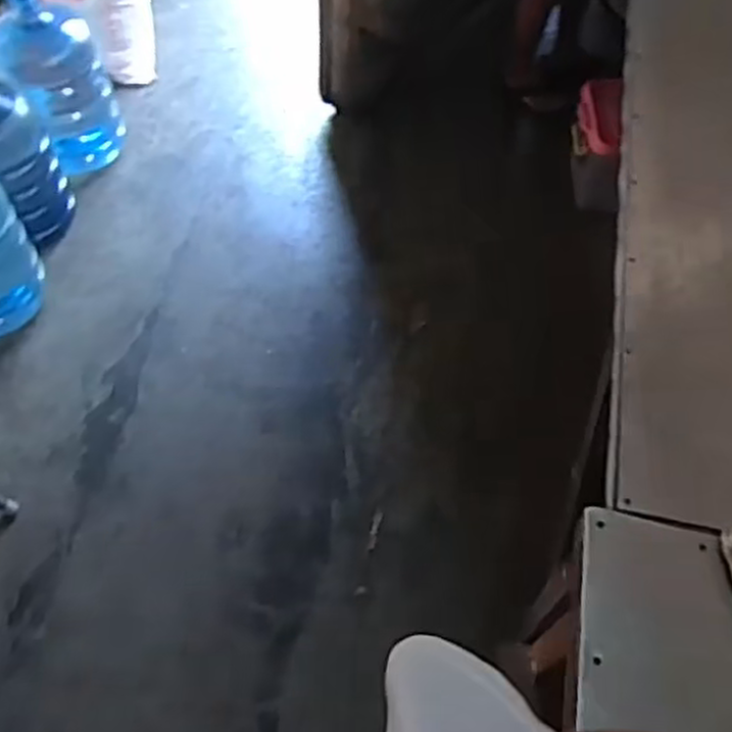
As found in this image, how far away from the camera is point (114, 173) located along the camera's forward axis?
2.177m

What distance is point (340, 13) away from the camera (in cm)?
198.9

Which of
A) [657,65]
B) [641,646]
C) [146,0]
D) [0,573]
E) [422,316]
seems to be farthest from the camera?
[146,0]

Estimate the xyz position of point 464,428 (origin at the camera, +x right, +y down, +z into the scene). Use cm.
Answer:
(23.6, 14.9, 181.6)

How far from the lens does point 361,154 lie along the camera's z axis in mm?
2485

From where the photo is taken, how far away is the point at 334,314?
1930 mm

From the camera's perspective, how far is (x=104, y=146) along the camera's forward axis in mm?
2142

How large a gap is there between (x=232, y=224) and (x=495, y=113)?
0.993 meters

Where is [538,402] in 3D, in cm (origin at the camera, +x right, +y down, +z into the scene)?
(53.7, 11.3, 234.3)

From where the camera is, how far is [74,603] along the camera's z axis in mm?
1506

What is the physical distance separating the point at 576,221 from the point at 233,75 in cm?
118.6

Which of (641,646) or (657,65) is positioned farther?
(657,65)

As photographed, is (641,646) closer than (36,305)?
Yes

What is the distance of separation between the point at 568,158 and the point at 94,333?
4.545 ft

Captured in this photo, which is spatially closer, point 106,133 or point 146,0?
point 106,133

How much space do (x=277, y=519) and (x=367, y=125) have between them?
1.429 metres

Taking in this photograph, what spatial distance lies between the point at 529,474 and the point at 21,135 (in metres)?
1.714

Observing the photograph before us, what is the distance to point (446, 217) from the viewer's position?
6.837ft

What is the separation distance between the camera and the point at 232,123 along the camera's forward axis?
226.7 centimetres

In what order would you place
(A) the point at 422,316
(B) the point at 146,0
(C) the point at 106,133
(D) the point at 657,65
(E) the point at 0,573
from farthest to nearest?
1. (B) the point at 146,0
2. (C) the point at 106,133
3. (A) the point at 422,316
4. (E) the point at 0,573
5. (D) the point at 657,65

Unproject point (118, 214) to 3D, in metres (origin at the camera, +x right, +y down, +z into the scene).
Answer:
(-0.718, -0.440, 2.180)

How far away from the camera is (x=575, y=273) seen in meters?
2.193

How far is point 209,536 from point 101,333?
58.9cm
